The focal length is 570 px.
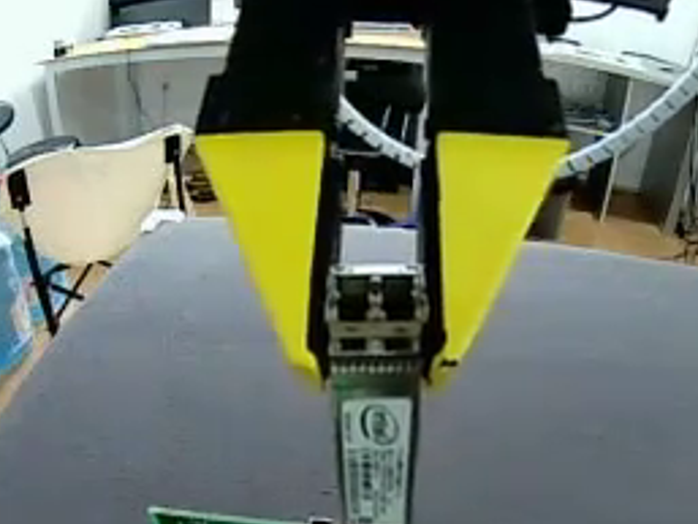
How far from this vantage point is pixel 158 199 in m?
1.396

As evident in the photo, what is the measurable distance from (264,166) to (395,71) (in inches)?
86.17

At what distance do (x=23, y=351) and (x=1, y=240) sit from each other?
14.23 inches

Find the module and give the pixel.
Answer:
(376, 446)

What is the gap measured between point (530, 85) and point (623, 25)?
2.803 m

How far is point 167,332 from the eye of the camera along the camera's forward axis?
42.5 cm

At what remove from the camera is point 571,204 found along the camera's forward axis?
8.737 ft

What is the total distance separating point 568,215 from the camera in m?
2.588

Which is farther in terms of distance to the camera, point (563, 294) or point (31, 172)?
point (31, 172)

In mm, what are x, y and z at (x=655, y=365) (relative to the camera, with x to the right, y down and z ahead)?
(241, 73, 398)

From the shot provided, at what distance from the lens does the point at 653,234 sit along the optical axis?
2.469 m

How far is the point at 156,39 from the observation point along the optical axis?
239.2 centimetres

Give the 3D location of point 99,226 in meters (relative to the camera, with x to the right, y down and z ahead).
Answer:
(-0.615, -0.110, 1.324)

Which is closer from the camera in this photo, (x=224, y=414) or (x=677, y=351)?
(x=224, y=414)

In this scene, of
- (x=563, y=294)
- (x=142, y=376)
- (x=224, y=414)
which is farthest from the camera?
(x=563, y=294)

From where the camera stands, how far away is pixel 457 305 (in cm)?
11.8

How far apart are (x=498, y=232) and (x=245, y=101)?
0.206 feet

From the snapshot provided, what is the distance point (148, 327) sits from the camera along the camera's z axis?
43.2 centimetres
